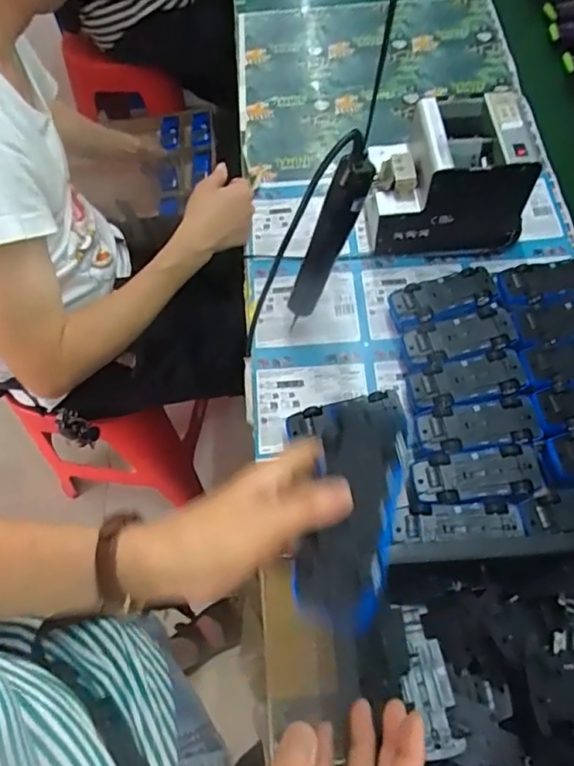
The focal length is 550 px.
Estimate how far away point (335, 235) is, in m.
0.588
